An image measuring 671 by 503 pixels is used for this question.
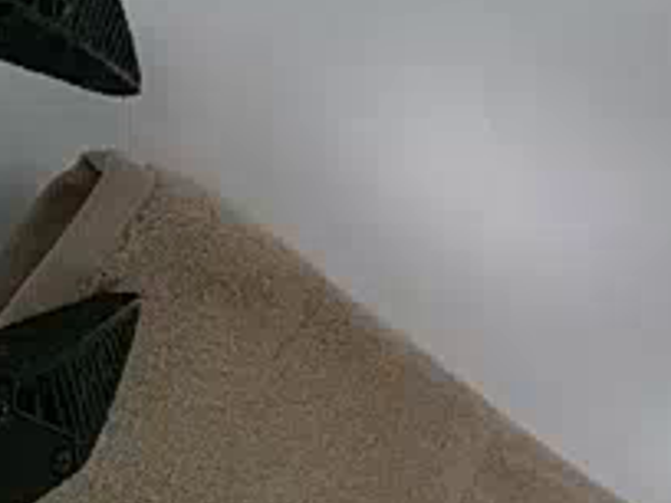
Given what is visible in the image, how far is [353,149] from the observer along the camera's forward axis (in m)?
0.282

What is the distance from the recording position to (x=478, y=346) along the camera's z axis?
0.318m

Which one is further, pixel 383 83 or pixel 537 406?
pixel 537 406

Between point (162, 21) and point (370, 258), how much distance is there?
0.384ft

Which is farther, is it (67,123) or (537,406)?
(537,406)

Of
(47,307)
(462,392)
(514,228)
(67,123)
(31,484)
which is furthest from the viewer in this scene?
(514,228)

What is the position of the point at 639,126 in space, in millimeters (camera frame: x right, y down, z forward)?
(184, -76, 414)

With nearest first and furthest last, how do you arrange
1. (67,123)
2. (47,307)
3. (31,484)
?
(31,484)
(47,307)
(67,123)

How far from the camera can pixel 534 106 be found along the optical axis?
353mm

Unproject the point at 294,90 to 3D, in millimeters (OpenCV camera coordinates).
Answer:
(-15, -61, 268)

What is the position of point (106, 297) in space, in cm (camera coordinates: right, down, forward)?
(-5.7, 1.1, 18.5)

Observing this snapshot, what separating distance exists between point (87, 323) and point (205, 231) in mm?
52

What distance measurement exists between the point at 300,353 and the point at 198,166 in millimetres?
71

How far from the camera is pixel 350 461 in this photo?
0.829 ft

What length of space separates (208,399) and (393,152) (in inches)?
5.11

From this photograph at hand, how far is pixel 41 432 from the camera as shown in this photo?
14.6 cm

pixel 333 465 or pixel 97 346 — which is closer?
pixel 97 346

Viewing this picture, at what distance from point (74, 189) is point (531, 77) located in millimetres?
242

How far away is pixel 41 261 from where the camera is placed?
194 millimetres

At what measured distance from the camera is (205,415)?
21.8 cm

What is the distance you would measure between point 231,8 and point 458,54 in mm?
117

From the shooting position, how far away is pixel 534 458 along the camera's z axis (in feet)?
1.039

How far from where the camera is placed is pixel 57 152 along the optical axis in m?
0.217
